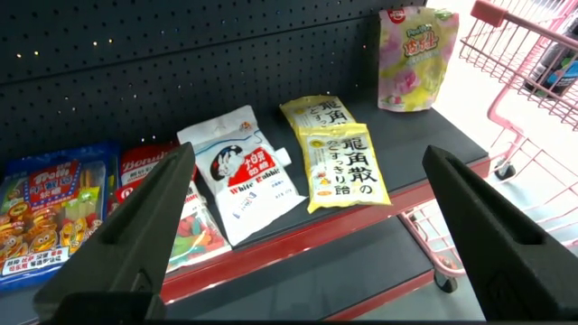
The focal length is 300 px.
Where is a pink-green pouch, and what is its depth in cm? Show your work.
Position in the image: (415, 54)
Opposite edges: (378, 58), (449, 59)
Apparent size = √((449 - 378)² + (59 - 58)²) = 71 px
True size ≈ 15.0 cm
Distance from the camera = focal length × true size / apparent size = 300 × 15.0 / 71 = 63.4 cm
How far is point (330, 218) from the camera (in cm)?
46.6
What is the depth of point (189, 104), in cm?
56.6
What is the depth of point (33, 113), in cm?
47.2
